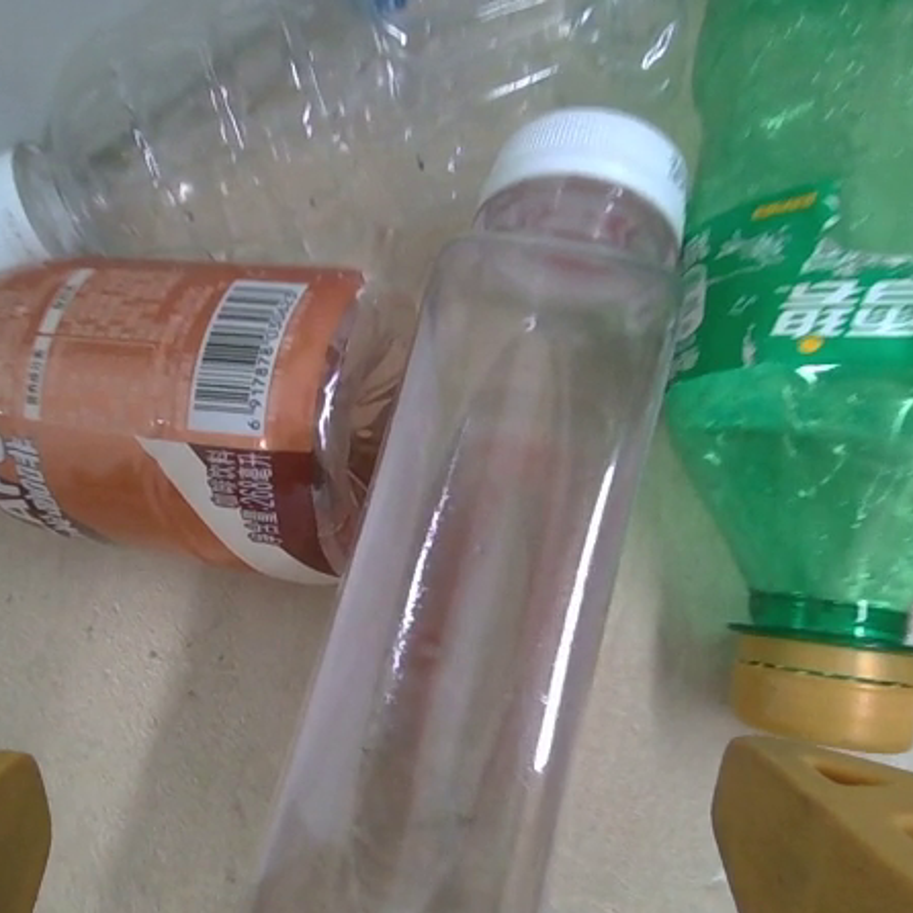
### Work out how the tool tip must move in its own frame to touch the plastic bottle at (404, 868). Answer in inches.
0.2 in to the right, then 1.1 in down, then 0.3 in forward

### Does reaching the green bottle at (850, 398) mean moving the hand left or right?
right

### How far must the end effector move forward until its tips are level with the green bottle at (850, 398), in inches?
~2.1 in

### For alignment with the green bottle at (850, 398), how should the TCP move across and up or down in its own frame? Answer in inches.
3.1 in to the right, then 1.1 in up

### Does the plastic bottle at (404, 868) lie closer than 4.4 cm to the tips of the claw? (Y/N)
Y

